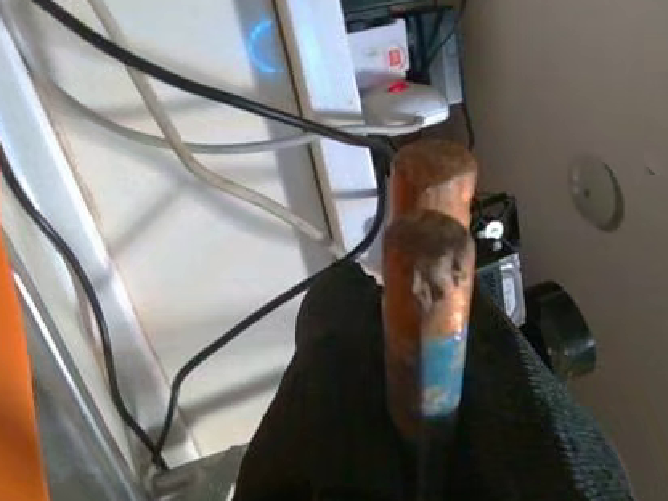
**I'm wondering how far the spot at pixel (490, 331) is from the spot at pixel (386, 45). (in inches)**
Roughly 17.7 in.

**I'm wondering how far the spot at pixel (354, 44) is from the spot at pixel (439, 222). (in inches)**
Roughly 17.6 in.

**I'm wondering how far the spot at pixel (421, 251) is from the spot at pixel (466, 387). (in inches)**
Roughly 0.7 in.

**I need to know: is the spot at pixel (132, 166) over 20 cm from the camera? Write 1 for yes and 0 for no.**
1

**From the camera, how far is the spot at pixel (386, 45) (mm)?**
Roughly 490 mm.

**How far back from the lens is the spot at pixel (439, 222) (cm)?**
Roughly 6.0 cm.

